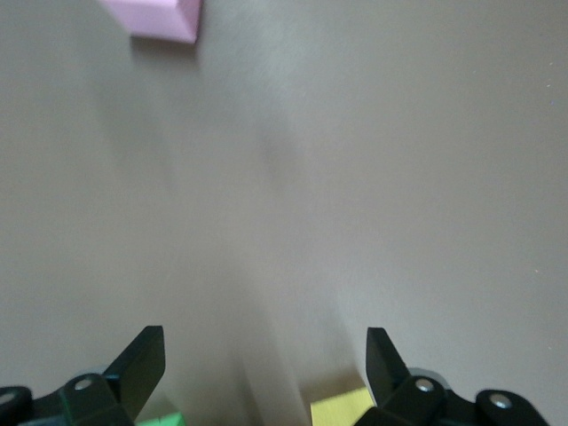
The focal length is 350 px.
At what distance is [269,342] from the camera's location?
0.342 meters

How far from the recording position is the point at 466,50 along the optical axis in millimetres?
322

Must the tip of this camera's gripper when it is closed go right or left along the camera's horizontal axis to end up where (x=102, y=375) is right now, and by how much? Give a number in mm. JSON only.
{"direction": "left", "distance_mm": 51}

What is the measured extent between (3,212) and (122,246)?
0.117 m

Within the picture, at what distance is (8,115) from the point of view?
0.322 m

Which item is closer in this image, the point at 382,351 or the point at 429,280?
the point at 382,351

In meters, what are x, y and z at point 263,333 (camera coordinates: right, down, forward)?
(-0.024, 0.116, 0.341)

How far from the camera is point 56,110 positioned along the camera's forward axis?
32.2cm

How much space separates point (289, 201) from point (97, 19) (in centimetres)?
24.6

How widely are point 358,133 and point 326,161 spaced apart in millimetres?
41

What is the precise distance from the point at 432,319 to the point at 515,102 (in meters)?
0.225

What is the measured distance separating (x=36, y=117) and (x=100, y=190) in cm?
9.0

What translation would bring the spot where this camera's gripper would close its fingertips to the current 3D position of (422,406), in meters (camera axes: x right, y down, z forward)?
(0.048, -0.010, -0.070)

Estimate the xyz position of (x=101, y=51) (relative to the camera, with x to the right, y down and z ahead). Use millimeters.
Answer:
(-173, -154, 318)

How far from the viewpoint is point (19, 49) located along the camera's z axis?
0.317 meters

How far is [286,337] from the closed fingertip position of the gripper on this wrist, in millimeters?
187

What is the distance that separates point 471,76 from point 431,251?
0.171 meters

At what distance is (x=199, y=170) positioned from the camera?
0.328 m

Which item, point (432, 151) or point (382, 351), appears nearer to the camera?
point (382, 351)

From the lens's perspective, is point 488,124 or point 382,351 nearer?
point 382,351

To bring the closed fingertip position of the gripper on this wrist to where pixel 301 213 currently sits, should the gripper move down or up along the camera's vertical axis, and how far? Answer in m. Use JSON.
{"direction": "up", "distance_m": 0.065}

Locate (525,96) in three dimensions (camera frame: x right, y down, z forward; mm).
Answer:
(229, -115, 326)

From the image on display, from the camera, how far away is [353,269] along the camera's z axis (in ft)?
1.106

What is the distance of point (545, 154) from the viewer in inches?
13.00

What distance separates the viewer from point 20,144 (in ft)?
1.062
